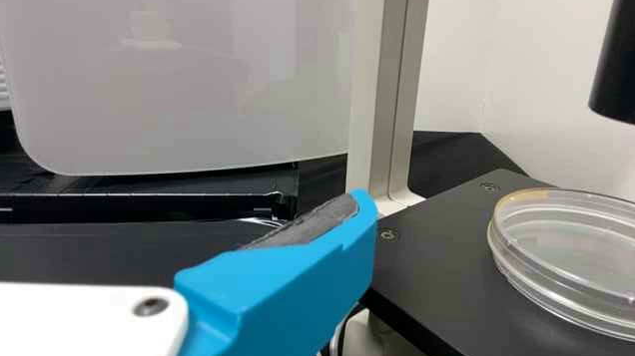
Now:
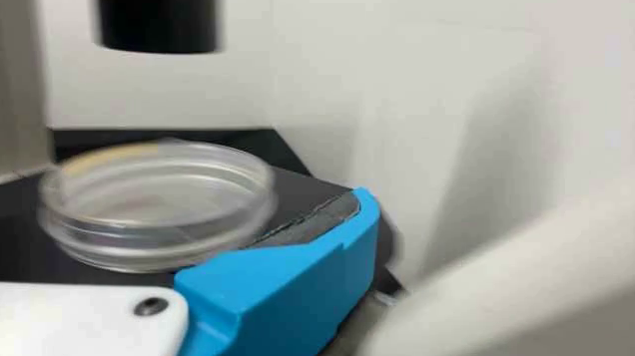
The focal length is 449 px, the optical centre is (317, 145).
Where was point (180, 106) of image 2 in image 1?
hidden
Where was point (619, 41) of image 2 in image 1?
out of view
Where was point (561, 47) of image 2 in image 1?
out of view
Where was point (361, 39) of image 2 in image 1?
out of view
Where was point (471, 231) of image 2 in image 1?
out of view
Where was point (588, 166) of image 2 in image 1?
out of view
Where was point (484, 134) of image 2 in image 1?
out of view
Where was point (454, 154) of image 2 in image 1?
out of view
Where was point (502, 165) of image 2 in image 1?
out of view
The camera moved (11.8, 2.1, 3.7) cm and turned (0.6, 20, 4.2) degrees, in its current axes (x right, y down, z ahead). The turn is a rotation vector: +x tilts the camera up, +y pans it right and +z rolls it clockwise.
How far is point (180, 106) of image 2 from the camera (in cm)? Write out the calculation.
Match in image 1: hidden, so can't triangulate
Depth by eye ≈ 93.0 cm
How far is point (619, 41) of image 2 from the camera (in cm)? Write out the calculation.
Match in image 1: out of view, so can't triangulate
Depth by eye ≈ 22.5 cm
